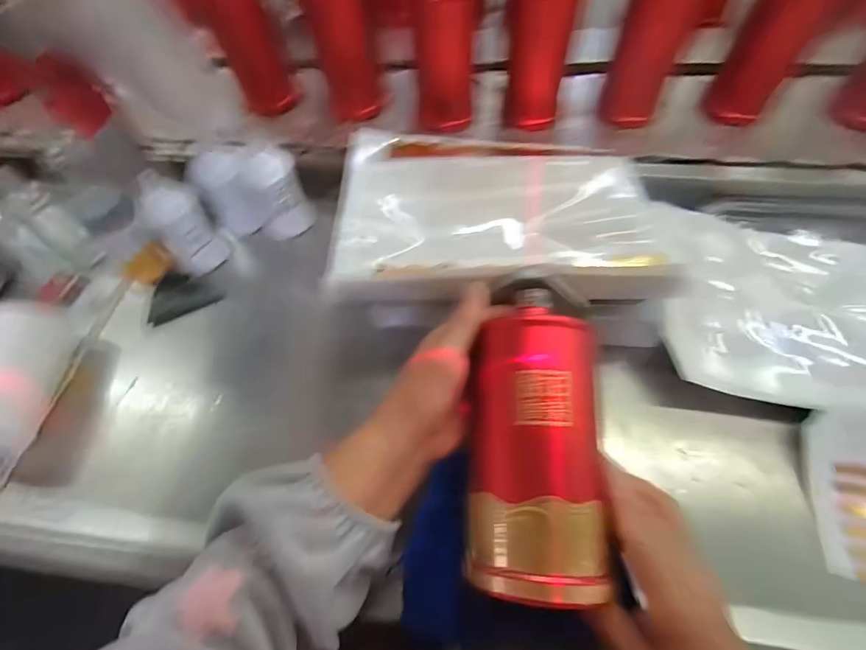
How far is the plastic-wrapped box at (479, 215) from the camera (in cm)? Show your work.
Opposite edges: (328, 259), (674, 259)
Physical size ~ 38.4 cm
Size in pixels = 674 - 328 = 346 px
Focal length ~ 420 px
Distance from the camera = focal length * physical size / size in pixels = 420 * 38.4 / 346 = 46.6 cm
